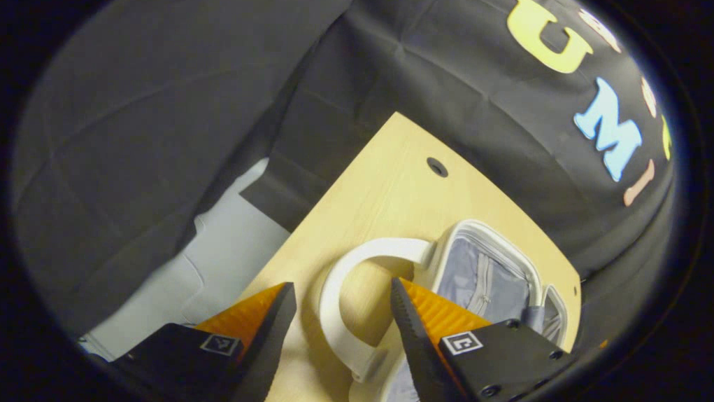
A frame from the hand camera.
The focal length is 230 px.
how far away is the handle at (331, 295) from the camera in this shot
[m] Answer: Approximately 0.189m
how far away is the spot at pixel (470, 327) from the camera in this shot
[m] Answer: Approximately 0.077m
how far away is the spot at pixel (376, 342) from the camera in this shot
[m] Answer: Approximately 0.207m
